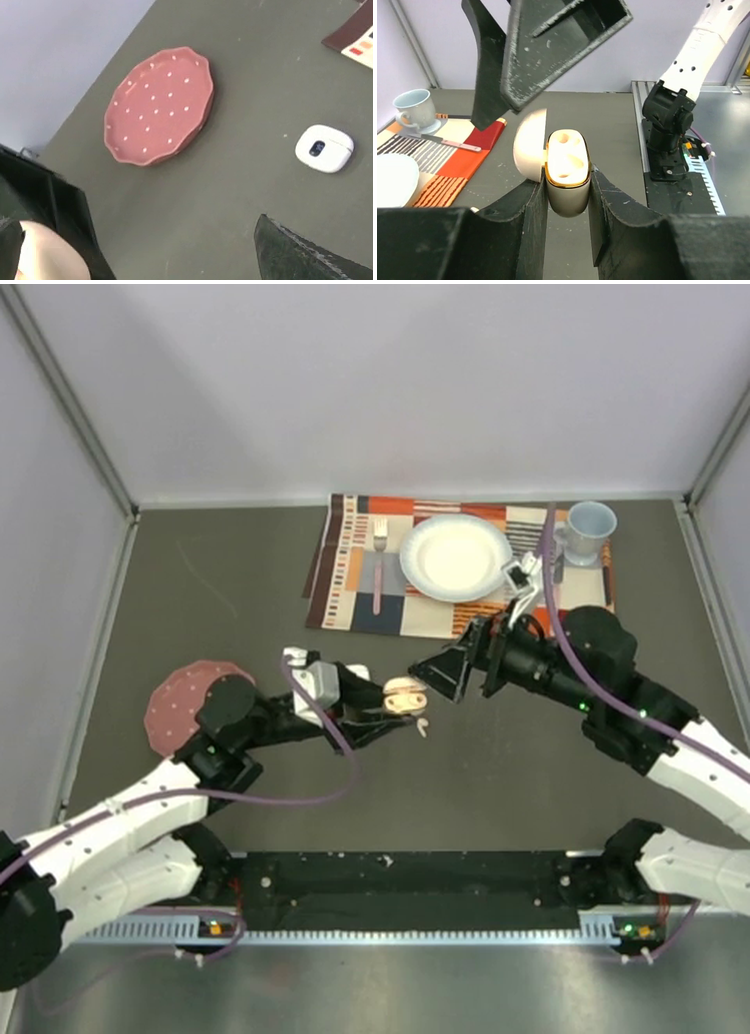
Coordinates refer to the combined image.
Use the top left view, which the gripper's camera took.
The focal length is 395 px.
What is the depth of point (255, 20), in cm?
55.7
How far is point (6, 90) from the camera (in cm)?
72.6
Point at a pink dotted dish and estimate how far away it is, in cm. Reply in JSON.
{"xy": [158, 105], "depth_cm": 59.6}
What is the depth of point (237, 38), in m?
0.564
